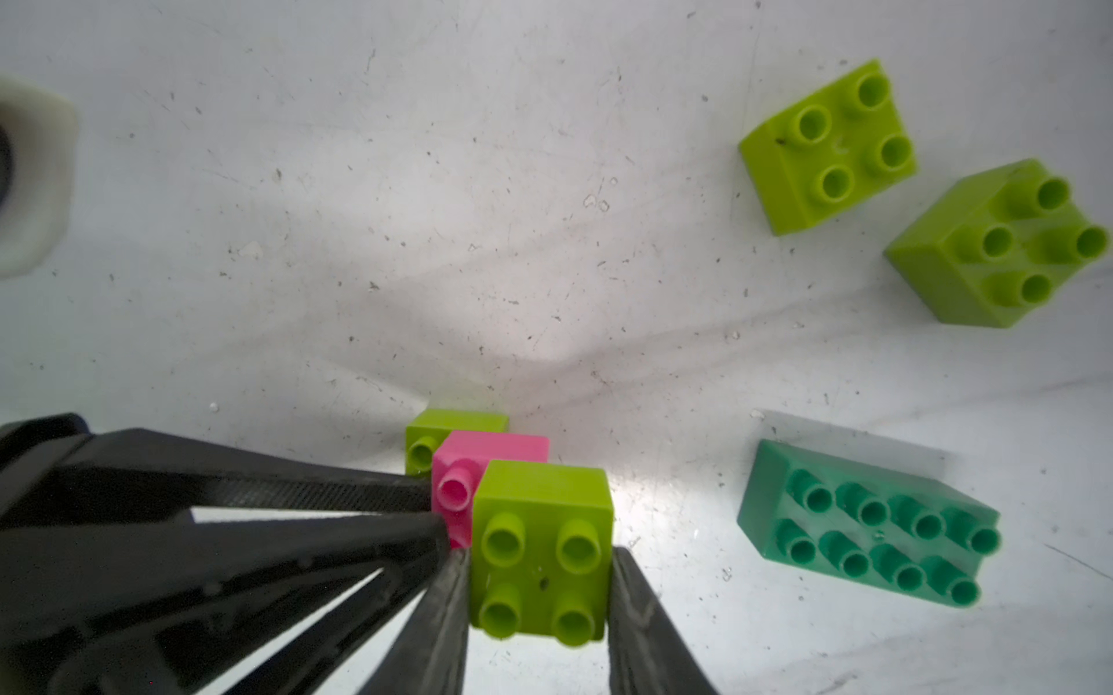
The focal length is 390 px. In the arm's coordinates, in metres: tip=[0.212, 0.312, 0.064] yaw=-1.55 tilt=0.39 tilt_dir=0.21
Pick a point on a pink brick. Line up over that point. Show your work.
Pink brick: pixel (469, 450)
Where the gripper would land: (547, 568)
Gap right in the picture ~ -0.024 m
Gap up in the picture ~ 0.021 m
Picture right, in the arm's axes = (cos(yaw), sin(yaw)) = (cos(-1.55), sin(-1.55)) = (0.021, -1.000)
Picture up, in the arm's axes = (-sin(yaw), cos(yaw)) = (1.000, 0.021)
Move = gap right * picture right + gap up * picture up = -0.024 * (0.021, -1.000) + 0.021 * (1.000, 0.021) = (0.020, 0.024) m
New position = tip + move = (0.212, 0.312) + (0.020, 0.024) = (0.232, 0.336) m
Distance to move = sqrt(0.020**2 + 0.024**2) = 0.031 m
Lined up to begin with (within 0.02 m)? 0.031 >= 0.02, so no
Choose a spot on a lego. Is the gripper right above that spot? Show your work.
Lego: pixel (867, 525)
Where the gripper would land: (547, 568)
Gap right in the picture ~ 0.093 m
Gap up in the picture ~ 0.000 m
Picture right, in the arm's axes = (cos(yaw), sin(yaw)) = (cos(-1.55), sin(-1.55)) = (0.021, -1.000)
Picture up, in the arm's axes = (-sin(yaw), cos(yaw)) = (1.000, 0.021)
Move = gap right * picture right + gap up * picture up = 0.093 * (0.021, -1.000) + 0.000 * (1.000, 0.021) = (0.002, -0.093) m
New position = tip + move = (0.212, 0.312) + (0.002, -0.093) = (0.214, 0.219) m
Distance to move = sqrt(0.002**2 + (-0.093)**2) = 0.093 m
Lined up (within 0.02 m)? 0.093 >= 0.02, so no
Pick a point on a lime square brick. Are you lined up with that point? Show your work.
Lime square brick: pixel (542, 512)
Where the gripper would land: (547, 568)
Gap right in the picture ~ -0.001 m
Gap up in the picture ~ 0.018 m
Picture right, in the arm's axes = (cos(yaw), sin(yaw)) = (cos(-1.55), sin(-1.55)) = (0.021, -1.000)
Picture up, in the arm's axes = (-sin(yaw), cos(yaw)) = (1.000, 0.021)
Move = gap right * picture right + gap up * picture up = -0.001 * (0.021, -1.000) + 0.018 * (1.000, 0.021) = (0.018, 0.001) m
New position = tip + move = (0.212, 0.312) + (0.018, 0.001) = (0.230, 0.313) m
Distance to move = sqrt(0.018**2 + 0.001**2) = 0.018 m
Lined up (within 0.02 m)? 0.018 < 0.02, so yes
